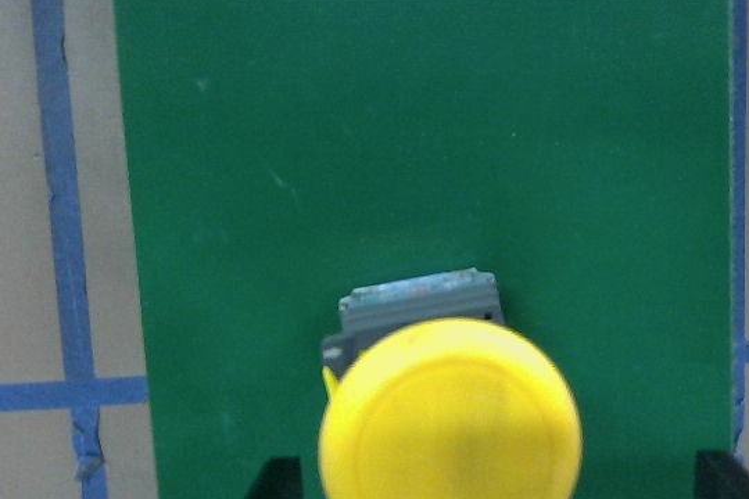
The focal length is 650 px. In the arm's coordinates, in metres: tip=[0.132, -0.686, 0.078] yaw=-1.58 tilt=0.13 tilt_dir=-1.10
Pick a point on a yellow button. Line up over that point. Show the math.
Yellow button: at (451, 442)
Going straight down, the gripper lands at: (494, 467)
Offset right in the image ≈ -0.014 m
Offset up in the image ≈ 0.019 m
Image right, in the arm's axes = (cos(yaw), sin(yaw)) = (cos(-1.58), sin(-1.58)) = (-0.009, -1.000)
Image up, in the arm's axes = (-sin(yaw), cos(yaw)) = (1.000, -0.009)
Move = offset right · image right + offset up · image up = -0.014 · (-0.009, -1.000) + 0.019 · (1.000, -0.009) = (0.019, 0.014) m
New position = tip + move = (0.132, -0.686) + (0.019, 0.014) = (0.151, -0.672) m
Length of the move = √(0.019² + 0.014²) = 0.024 m
Lined up already (within 0.02 m)? 0.024 ≥ 0.02, so no
